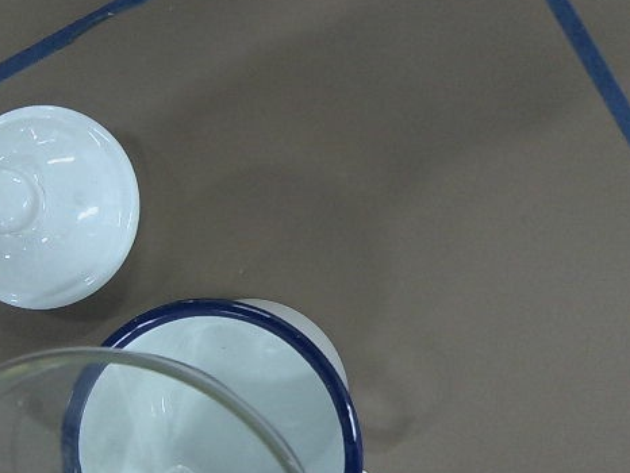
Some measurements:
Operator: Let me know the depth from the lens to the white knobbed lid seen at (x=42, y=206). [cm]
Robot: 31.4 cm
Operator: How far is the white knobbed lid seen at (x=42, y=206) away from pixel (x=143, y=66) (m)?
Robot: 0.087 m
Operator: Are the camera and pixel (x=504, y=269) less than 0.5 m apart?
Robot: Yes
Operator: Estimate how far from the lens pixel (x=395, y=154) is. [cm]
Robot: 32.2 cm
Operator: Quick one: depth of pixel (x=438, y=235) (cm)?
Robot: 31.9 cm
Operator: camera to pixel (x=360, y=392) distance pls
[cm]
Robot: 32.1 cm
